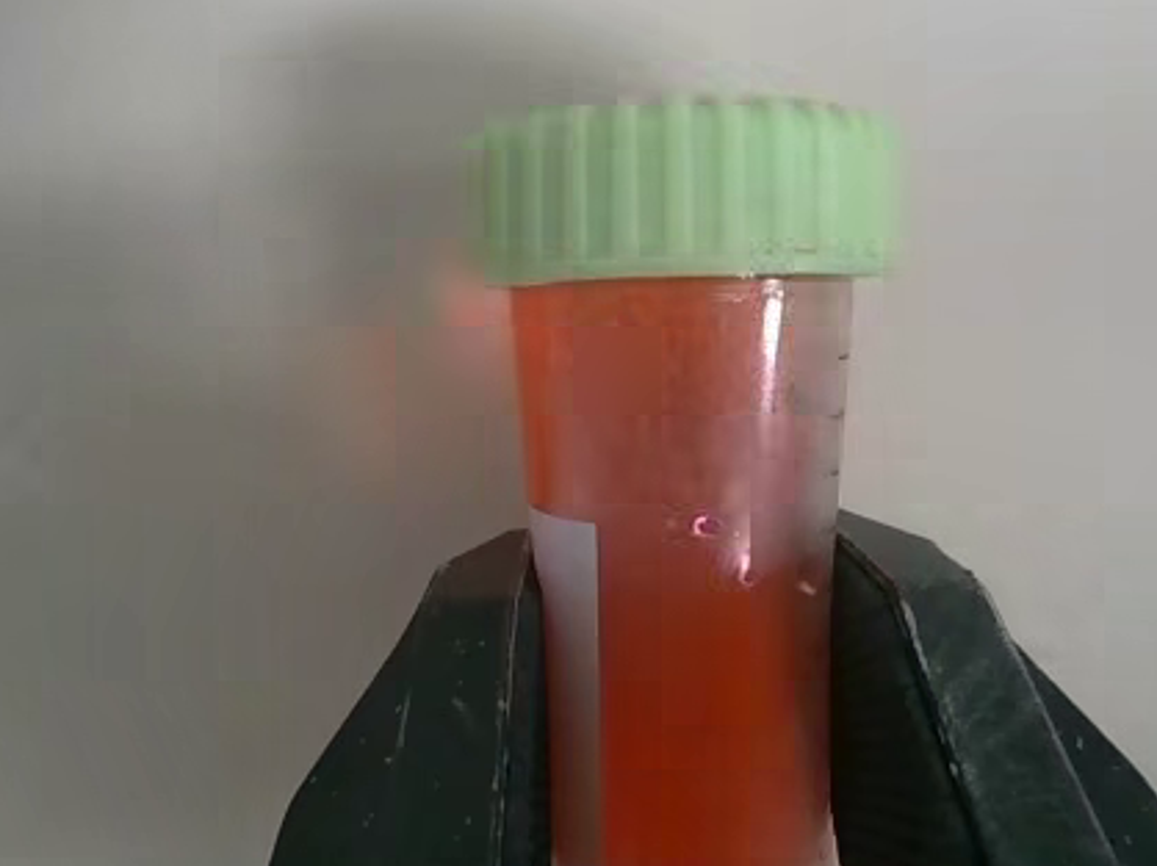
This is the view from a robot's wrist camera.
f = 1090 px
Check the length of the green cap. Report lengths in inches. Leave out the unit. -> 1.2
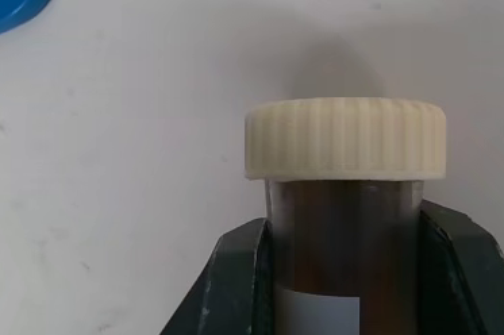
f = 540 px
Check the length of the pale yellow cap. Report lengths in inches. Leave out the unit. -> 1.2
